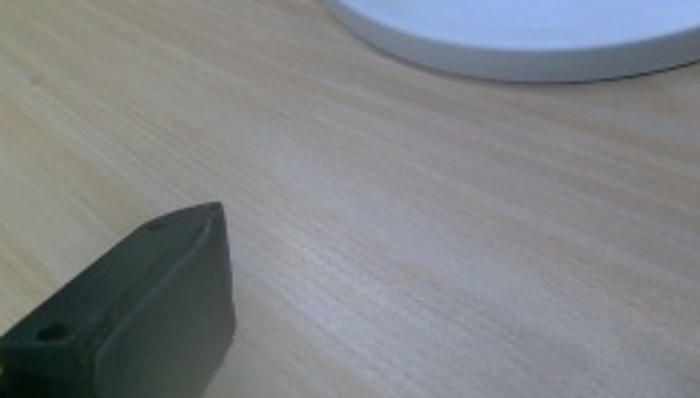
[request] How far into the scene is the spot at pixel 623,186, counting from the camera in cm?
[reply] 14.2 centimetres
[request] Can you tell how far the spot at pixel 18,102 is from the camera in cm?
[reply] 23.9 centimetres
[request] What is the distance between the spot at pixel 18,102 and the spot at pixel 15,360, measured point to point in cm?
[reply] 20.0 centimetres
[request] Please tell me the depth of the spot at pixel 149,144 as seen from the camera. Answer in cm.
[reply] 20.4 centimetres
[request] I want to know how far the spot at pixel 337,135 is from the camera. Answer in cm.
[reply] 18.1 centimetres
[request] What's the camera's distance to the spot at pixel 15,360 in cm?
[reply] 6.5 centimetres
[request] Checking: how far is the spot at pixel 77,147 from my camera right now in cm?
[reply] 21.3 centimetres
